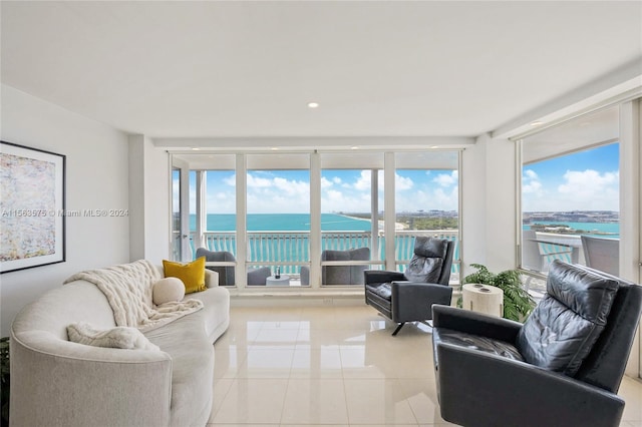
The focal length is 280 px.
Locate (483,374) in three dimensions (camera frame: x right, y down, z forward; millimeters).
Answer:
(889, 883, 1554)

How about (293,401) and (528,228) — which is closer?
(293,401)

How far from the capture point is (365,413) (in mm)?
2006

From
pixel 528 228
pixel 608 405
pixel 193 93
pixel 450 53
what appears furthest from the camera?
pixel 528 228

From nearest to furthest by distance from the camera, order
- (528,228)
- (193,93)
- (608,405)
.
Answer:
(608,405)
(193,93)
(528,228)

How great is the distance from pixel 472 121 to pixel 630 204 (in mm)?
1614

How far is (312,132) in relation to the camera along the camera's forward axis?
12.4ft

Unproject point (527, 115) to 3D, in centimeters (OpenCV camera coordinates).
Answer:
(223, -106, 306)

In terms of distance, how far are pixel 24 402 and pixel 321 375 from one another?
6.14 feet

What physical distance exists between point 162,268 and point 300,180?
2254mm

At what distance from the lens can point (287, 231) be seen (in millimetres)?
4547

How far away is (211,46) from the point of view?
1.79m

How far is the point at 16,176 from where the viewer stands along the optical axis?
2373 mm

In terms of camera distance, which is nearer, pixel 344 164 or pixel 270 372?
pixel 270 372

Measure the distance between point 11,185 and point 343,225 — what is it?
3.67 meters

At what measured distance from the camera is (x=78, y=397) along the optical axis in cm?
142

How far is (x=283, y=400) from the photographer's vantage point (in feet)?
7.00

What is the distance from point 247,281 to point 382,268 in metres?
2.14

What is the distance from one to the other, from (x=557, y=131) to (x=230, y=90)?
3519 mm

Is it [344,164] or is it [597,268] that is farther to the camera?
[344,164]

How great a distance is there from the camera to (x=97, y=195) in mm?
3285

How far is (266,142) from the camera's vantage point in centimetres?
403

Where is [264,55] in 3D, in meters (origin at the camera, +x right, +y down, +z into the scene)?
(-0.38, -1.06, 1.89)
